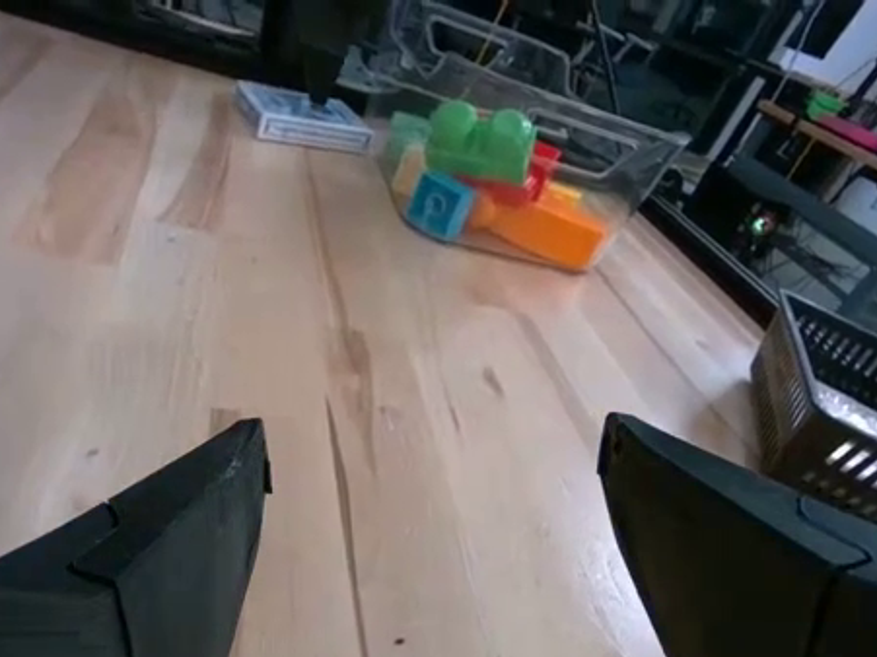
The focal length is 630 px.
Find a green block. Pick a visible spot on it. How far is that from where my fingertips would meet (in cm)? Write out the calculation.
Where the fingertips would meet: pixel (448, 450), depth ≈ 10.9 cm
Green block: pixel (479, 146), depth ≈ 38.4 cm
Ahead = object depth - fingertip depth = 38.4 - 10.9 = 27.5 cm
Right of the fingertips ≈ 4.5 cm
Down from the fingertips ≈ -13.8 cm
Total distance = √(ahead² + right² + down²) = √(27.5² + 4.5² + (-13.8)²) = 31.1 cm
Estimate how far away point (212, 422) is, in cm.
22.1
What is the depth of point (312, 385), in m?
0.254
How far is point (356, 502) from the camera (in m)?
0.214
